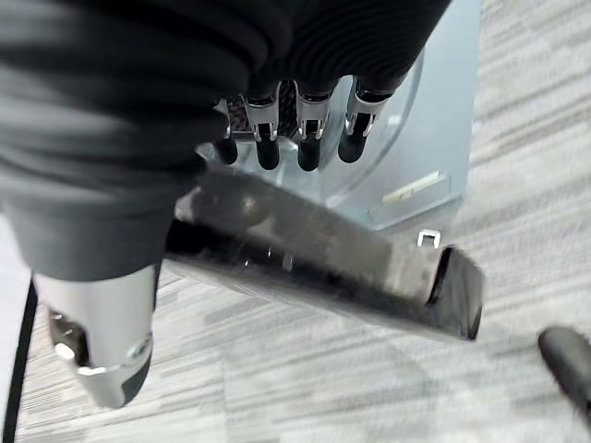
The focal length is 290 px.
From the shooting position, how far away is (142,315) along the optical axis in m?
0.07

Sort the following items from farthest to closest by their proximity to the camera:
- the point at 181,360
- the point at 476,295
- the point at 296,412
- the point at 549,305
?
1. the point at 181,360
2. the point at 296,412
3. the point at 549,305
4. the point at 476,295

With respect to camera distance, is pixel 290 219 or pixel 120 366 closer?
pixel 120 366

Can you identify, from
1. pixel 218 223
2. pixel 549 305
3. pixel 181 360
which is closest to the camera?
pixel 218 223

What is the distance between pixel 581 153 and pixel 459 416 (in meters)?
0.48

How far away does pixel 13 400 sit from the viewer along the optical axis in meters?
1.04

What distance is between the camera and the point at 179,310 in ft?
2.71

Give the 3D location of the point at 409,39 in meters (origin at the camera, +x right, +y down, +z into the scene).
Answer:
(0.030, -0.046, 0.068)

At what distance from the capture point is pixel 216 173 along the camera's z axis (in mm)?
111

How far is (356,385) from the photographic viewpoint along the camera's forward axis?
1.780ft

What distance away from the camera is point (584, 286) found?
43.3 centimetres

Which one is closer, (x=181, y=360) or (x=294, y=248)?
(x=294, y=248)

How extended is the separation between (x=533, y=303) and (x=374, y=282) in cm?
49.5

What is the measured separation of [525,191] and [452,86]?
1.096ft

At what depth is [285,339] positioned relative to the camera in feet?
2.10

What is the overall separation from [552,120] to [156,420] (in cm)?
108.5

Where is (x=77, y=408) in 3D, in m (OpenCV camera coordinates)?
(-0.634, 0.544, 0.900)

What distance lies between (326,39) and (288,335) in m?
0.63

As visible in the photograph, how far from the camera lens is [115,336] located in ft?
0.22

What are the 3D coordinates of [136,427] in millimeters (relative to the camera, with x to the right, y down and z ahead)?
(-383, 515, 769)

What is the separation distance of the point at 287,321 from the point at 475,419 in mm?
364

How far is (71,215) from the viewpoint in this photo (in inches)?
1.94

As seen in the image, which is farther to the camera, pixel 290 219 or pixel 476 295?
pixel 476 295
